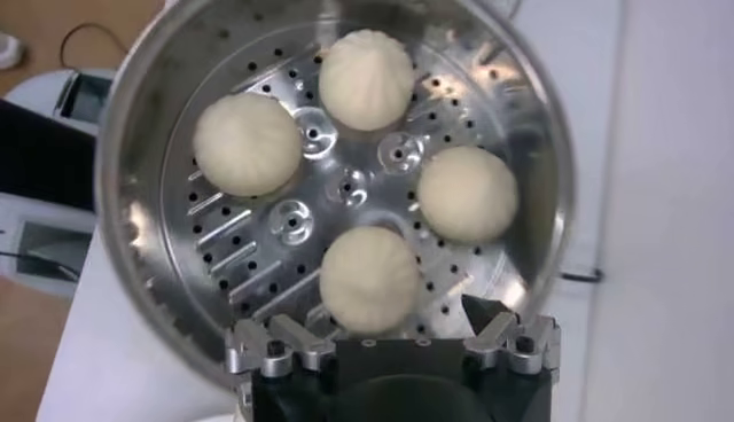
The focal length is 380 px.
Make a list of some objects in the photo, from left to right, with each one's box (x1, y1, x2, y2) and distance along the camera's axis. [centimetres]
1. silver metal steamer pot: [96, 0, 573, 386]; 28.3 cm
2. white steamed bun: [193, 93, 302, 196]; 25.1 cm
3. white steamed bun: [319, 30, 414, 131]; 26.9 cm
4. white steamed bun: [320, 227, 420, 335]; 24.4 cm
5. white steamed bun: [417, 147, 518, 243]; 26.3 cm

